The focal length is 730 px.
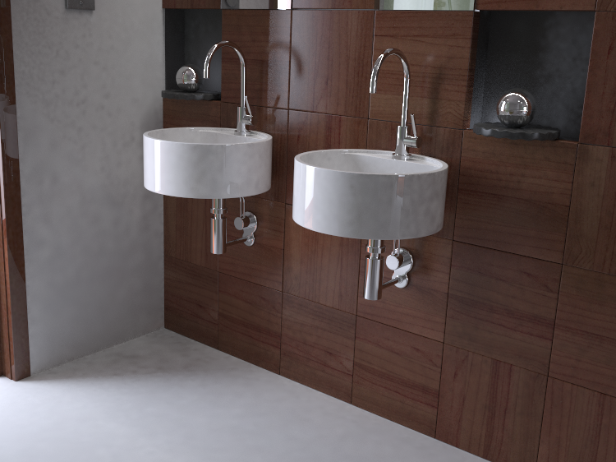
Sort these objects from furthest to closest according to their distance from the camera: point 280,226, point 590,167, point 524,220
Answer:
point 280,226
point 524,220
point 590,167

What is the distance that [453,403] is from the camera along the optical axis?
2196 mm

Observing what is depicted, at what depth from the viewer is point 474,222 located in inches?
80.6

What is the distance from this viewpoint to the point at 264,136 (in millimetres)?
2430

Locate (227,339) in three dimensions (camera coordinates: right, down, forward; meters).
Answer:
(-0.31, 0.41, 2.78)

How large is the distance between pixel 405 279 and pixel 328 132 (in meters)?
0.52

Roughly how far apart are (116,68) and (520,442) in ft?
5.95

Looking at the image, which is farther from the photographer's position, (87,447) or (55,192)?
(55,192)

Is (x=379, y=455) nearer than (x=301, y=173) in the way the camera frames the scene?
No

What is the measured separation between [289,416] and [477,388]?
2.01 feet

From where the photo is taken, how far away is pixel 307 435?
225 cm

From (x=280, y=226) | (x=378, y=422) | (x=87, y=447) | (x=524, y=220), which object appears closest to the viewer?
(x=524, y=220)

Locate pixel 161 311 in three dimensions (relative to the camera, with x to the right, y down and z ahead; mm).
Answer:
(-600, 331, 2981)

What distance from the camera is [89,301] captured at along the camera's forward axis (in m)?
2.68

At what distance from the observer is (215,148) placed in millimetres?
2164

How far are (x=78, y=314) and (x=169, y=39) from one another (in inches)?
42.6

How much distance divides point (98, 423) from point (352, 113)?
4.07 ft

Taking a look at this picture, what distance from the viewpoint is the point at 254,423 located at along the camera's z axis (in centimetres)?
230

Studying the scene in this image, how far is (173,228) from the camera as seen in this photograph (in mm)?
2863

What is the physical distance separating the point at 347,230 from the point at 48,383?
1309 millimetres

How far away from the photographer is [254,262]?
262cm

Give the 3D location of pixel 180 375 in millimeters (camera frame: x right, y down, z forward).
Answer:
(-456, 515, 2606)

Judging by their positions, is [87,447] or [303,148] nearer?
[87,447]
